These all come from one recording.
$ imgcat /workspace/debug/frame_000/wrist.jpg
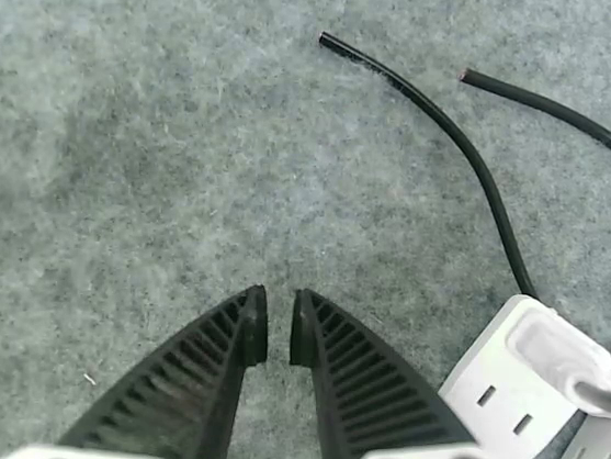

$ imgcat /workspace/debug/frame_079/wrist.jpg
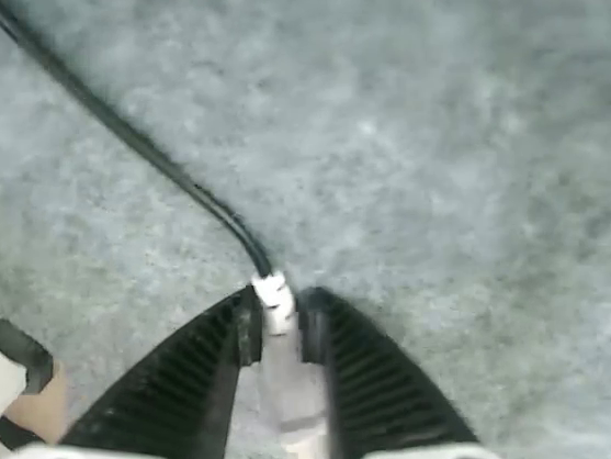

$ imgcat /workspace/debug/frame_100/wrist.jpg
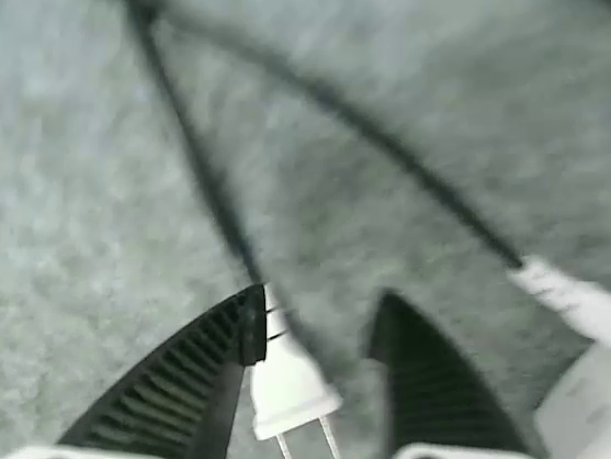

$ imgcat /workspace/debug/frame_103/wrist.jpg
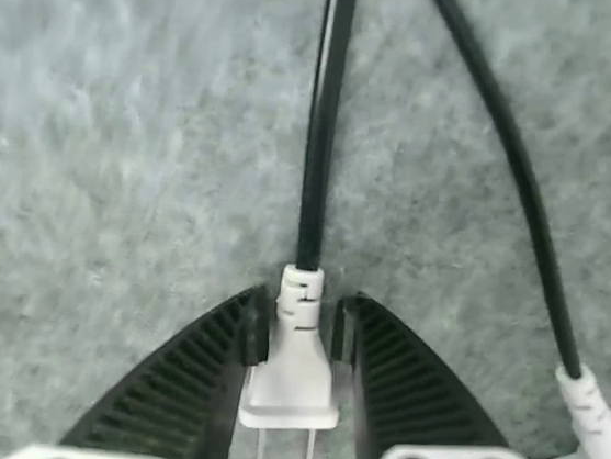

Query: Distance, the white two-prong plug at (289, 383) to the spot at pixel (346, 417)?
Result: 2.9 centimeters
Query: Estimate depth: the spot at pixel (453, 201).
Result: 11.2 centimeters
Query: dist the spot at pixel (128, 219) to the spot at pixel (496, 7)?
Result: 8.9 centimeters
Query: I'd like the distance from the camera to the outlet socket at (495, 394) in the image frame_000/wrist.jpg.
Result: 15.4 centimeters
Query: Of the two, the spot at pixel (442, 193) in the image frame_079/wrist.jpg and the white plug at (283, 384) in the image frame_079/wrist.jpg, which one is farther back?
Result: the white plug at (283, 384) in the image frame_079/wrist.jpg
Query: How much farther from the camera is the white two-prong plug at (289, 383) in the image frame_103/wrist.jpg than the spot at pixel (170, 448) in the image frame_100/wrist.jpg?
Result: 3.8 centimeters
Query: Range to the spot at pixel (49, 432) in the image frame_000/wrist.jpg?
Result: 14.2 centimeters
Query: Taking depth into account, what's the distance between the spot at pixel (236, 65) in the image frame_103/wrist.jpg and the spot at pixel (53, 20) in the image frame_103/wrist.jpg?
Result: 3.6 centimeters
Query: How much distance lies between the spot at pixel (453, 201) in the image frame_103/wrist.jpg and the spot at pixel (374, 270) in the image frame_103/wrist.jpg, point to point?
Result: 2.4 centimeters
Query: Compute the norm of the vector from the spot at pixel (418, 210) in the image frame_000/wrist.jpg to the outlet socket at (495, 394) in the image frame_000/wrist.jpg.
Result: 6.5 centimeters
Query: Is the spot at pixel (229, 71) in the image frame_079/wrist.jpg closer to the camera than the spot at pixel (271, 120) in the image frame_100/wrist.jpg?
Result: yes
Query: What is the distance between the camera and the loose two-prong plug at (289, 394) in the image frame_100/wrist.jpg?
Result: 12.6 centimeters
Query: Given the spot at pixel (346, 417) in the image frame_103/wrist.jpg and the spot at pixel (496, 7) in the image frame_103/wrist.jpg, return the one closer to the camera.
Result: the spot at pixel (496, 7) in the image frame_103/wrist.jpg
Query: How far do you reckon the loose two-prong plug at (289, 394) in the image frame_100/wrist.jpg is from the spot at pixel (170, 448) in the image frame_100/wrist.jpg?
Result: 5.2 centimeters
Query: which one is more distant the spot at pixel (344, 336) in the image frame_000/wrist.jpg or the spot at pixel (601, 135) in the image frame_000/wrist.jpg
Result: the spot at pixel (601, 135) in the image frame_000/wrist.jpg
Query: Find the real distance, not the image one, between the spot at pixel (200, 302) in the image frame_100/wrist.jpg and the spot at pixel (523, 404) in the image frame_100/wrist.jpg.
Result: 10.0 centimeters
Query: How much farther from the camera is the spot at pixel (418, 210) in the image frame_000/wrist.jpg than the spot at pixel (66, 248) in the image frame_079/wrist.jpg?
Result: 5.1 centimeters
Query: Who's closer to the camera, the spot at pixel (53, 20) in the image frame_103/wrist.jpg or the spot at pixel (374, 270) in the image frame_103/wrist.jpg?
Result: the spot at pixel (53, 20) in the image frame_103/wrist.jpg
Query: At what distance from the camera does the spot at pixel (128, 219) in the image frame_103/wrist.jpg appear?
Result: 11.3 centimeters
